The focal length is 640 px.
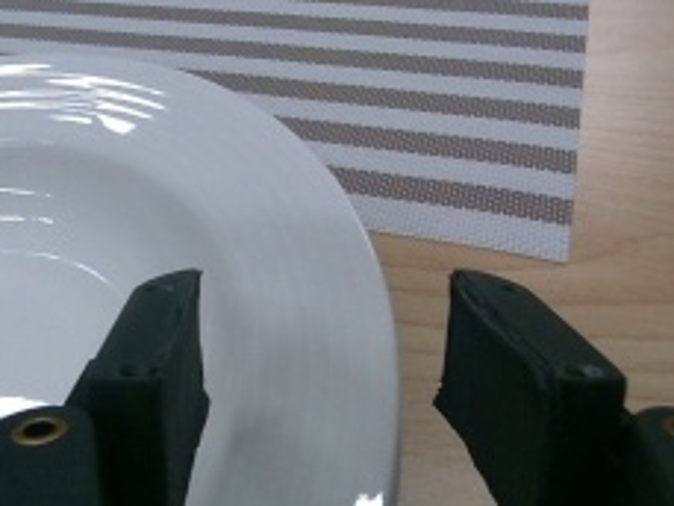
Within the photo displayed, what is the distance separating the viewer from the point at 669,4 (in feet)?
0.900

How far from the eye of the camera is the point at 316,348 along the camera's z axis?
0.408ft

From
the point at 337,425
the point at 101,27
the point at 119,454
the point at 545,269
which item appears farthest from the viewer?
the point at 101,27

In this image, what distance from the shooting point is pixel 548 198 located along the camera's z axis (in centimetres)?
20.9

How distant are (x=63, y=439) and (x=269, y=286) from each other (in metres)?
0.075

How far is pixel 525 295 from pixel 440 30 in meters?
0.203

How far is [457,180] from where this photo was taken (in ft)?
0.707

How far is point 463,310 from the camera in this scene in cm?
9.3

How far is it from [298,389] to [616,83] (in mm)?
185

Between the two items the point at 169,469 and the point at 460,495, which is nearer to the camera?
the point at 169,469

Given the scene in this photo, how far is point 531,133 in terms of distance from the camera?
0.228m

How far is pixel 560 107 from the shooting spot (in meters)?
0.237

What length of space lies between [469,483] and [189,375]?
0.093 metres

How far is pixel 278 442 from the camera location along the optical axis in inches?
4.49

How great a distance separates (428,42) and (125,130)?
147 millimetres

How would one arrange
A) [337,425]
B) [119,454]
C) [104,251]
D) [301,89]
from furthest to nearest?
[301,89], [104,251], [337,425], [119,454]

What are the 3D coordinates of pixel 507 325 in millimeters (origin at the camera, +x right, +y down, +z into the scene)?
(22, 9, 85)

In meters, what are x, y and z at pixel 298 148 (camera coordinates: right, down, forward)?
(-0.009, -0.024, 0.150)

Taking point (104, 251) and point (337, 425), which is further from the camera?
point (104, 251)

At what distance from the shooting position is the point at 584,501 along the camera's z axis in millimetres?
76

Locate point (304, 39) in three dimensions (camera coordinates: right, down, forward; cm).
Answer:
(-1.4, -8.9, 27.2)

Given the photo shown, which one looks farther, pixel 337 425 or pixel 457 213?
pixel 457 213
